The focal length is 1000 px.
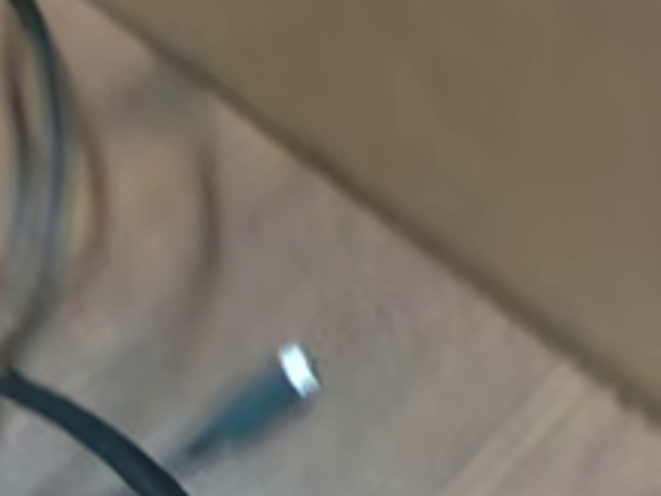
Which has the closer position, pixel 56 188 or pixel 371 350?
pixel 371 350

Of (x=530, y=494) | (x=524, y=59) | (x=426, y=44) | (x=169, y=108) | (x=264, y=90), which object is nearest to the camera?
(x=524, y=59)

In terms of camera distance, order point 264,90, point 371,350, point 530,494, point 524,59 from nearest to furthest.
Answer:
point 524,59 < point 530,494 < point 371,350 < point 264,90

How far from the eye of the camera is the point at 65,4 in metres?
0.349

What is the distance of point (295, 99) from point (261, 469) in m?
0.105

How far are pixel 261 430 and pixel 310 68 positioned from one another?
0.322 feet

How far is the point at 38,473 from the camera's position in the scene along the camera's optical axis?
27.2cm

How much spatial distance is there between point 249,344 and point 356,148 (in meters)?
0.063

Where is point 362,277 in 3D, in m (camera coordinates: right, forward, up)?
(0.009, 0.286, -0.009)

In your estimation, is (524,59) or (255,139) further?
(255,139)

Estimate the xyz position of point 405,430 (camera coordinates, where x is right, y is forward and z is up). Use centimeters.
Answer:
(2.0, 26.4, -4.9)

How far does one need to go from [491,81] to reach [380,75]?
0.037m

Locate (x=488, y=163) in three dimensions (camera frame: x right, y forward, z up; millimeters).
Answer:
(37, 240, 20)

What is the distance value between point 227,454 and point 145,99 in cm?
12.4

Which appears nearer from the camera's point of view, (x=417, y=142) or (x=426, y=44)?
(x=426, y=44)

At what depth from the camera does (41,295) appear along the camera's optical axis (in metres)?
0.298

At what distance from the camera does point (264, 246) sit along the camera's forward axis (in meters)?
0.295

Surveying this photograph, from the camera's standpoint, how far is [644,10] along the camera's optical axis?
0.575ft

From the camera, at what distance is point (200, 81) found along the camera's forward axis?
32.5 cm

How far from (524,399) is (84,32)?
19.3 cm

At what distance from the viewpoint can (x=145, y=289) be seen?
294mm

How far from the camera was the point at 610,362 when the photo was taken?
0.260 metres

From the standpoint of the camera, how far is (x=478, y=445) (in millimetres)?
260
